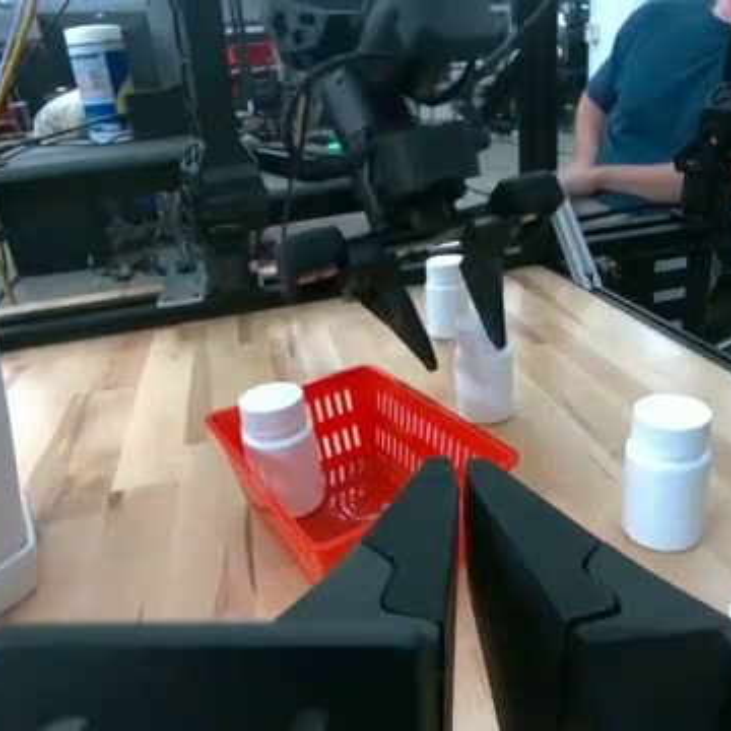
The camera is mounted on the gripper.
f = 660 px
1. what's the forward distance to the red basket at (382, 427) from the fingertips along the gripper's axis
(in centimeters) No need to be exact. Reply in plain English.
The red basket at (382, 427) lies ahead of the gripper tips, along the gripper axis, by 28 cm.
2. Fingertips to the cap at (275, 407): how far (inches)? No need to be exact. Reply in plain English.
From the fingertips, the distance to the cap at (275, 407) comes to 10 in.
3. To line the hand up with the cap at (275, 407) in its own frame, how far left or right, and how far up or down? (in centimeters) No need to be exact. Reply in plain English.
The in-plane displacement from the gripper axis to the cap at (275, 407) amounts to 8 cm left and 8 cm down.
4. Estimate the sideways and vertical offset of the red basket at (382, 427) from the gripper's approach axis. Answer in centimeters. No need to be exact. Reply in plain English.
The in-plane displacement from the gripper axis to the red basket at (382, 427) amounts to 2 cm left and 12 cm down.
